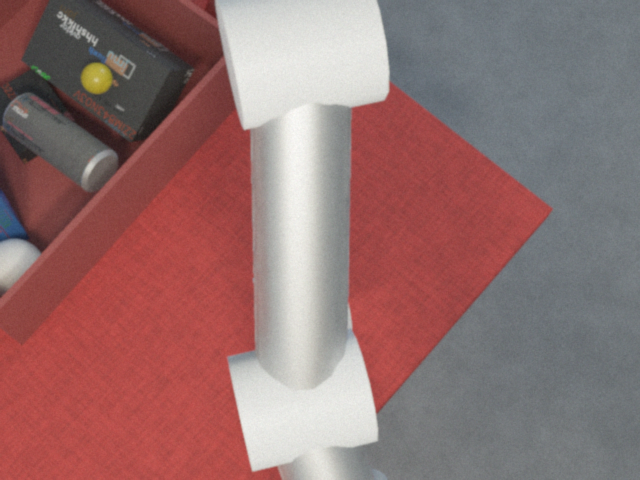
[request] is the point at (x=324, y=203) more distant from the lens than the ball at (x=96, y=78)
Answer yes or no.
[reply] No
[request] is the box at (x=117, y=48) more distant from the lens than the point at (x=496, y=310)
Answer yes or no.
[reply] No
[request] is the point at (x=58, y=254) more distant from the lens than the point at (x=466, y=22)
Answer yes or no.
[reply] No
[request] Say the depth of the can at (x=60, y=142).
[reply] Roughly 114.3 centimetres from the viewpoint.
